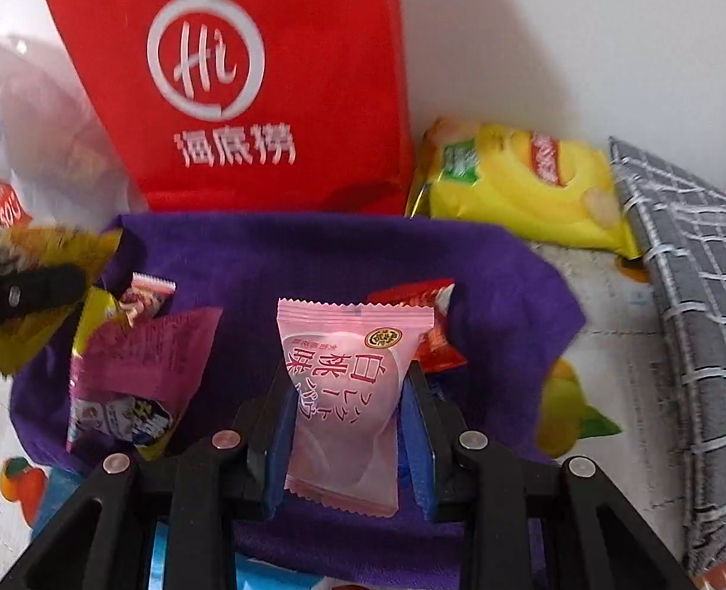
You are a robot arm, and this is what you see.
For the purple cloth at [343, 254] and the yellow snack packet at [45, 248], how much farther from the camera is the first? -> about 144 mm
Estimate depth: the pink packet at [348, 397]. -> about 102 mm
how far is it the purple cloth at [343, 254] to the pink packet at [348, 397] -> about 164 mm
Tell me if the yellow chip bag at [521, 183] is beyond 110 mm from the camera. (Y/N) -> Y
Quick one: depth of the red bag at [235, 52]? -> about 161 mm
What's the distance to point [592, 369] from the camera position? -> about 194 mm
